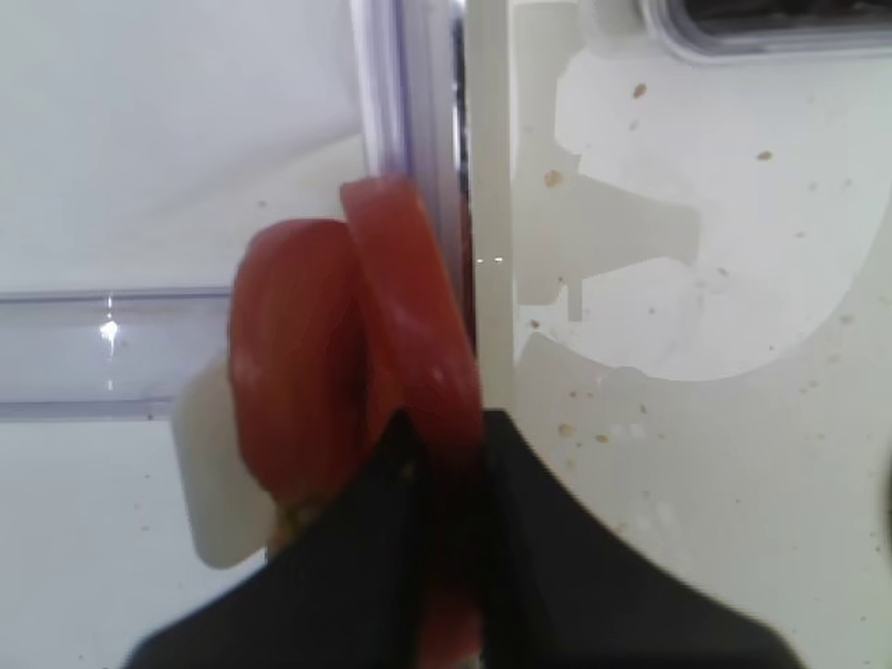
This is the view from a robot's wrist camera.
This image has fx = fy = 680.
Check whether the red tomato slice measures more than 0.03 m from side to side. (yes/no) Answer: No
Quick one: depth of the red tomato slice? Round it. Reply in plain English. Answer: From where the picture was taken, the red tomato slice is about 0.10 m away.
